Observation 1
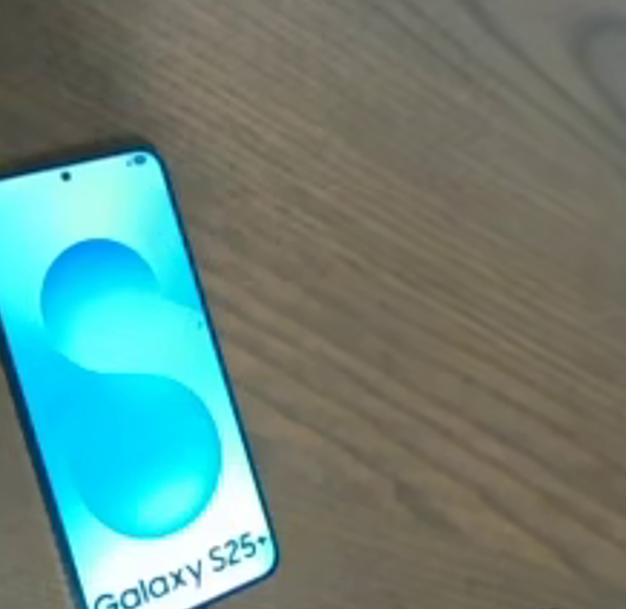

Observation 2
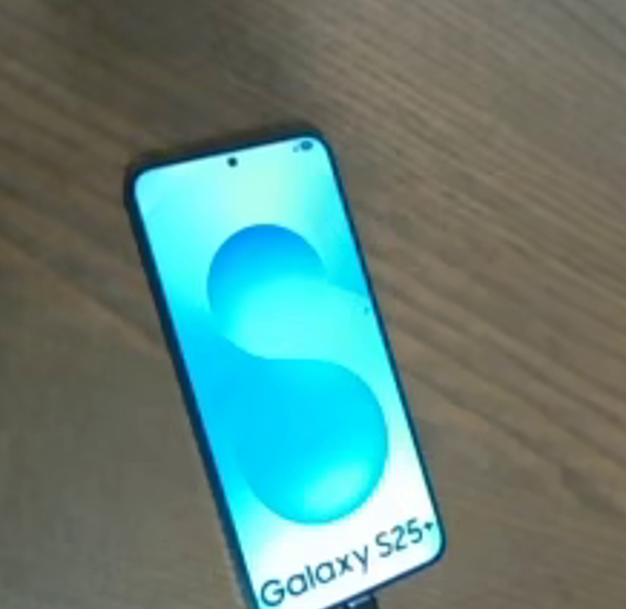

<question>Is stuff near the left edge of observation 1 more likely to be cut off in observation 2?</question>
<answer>no</answer>
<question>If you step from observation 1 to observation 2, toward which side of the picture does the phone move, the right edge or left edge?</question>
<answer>right edge</answer>
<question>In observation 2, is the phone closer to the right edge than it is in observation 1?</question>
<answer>yes</answer>
